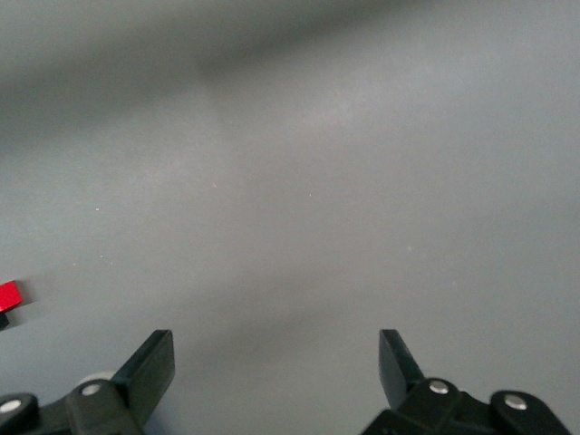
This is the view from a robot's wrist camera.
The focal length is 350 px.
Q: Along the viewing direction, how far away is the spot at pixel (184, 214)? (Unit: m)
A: 0.507 meters
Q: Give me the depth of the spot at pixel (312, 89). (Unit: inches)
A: 18.9 inches
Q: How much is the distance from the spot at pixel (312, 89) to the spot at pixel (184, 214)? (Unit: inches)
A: 9.9 inches
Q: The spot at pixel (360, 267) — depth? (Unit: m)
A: 0.513 meters
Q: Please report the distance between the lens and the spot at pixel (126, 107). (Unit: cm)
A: 48.8 centimeters
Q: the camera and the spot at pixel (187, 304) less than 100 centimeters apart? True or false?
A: true
